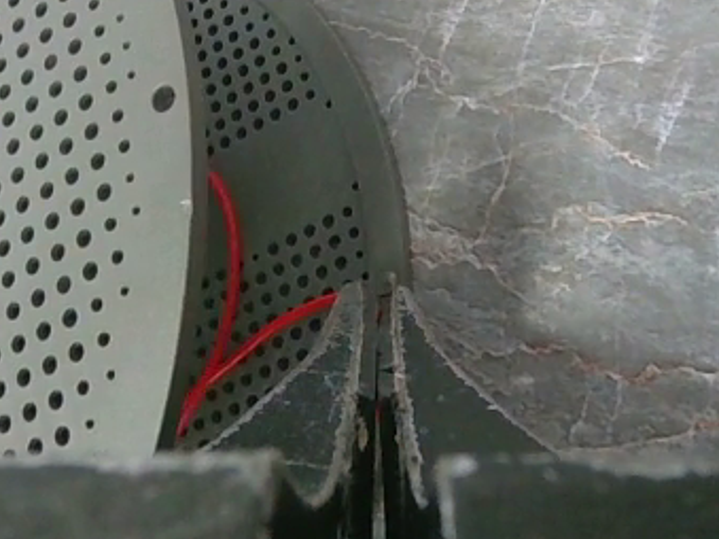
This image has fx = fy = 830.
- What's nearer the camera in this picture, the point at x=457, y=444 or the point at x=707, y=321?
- the point at x=457, y=444
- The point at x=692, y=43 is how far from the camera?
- ~14.1 cm
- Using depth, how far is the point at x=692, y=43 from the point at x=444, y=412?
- ~8.9 cm
